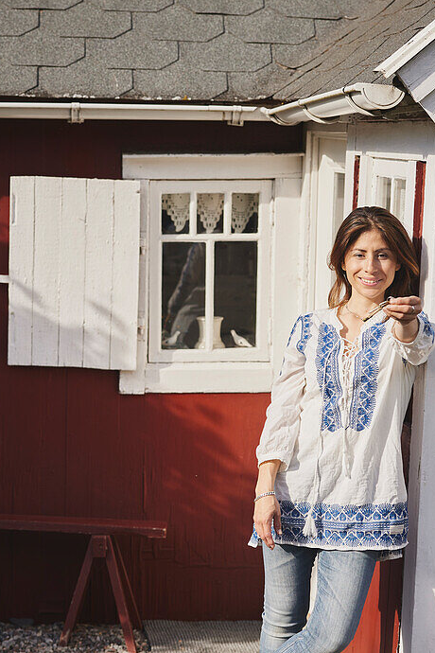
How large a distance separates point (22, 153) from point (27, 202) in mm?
288

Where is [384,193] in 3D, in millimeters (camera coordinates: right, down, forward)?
(746, -594, 4907)

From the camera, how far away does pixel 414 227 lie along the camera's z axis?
446cm

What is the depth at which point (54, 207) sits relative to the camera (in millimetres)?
5864

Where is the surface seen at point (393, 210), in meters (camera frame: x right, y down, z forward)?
(0.77, -0.51, 4.79)

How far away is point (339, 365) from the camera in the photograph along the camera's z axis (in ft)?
14.1

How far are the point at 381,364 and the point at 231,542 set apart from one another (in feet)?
7.69

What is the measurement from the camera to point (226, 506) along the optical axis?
6.22 m

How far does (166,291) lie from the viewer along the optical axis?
615cm

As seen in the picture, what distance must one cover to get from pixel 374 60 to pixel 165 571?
3170 millimetres

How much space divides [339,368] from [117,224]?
2.02 m

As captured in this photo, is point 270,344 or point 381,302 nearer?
point 381,302

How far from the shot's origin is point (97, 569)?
6192 millimetres

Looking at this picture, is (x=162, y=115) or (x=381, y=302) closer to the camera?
(x=381, y=302)

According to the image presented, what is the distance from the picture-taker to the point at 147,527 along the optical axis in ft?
19.3

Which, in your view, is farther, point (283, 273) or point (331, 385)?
point (283, 273)

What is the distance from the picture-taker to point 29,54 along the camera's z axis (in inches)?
229

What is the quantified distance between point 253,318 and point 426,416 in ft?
6.64

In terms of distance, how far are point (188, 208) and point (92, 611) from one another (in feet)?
7.71

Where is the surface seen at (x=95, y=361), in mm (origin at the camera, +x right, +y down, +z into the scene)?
(-665, 194, 5987)

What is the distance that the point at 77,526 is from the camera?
5921mm
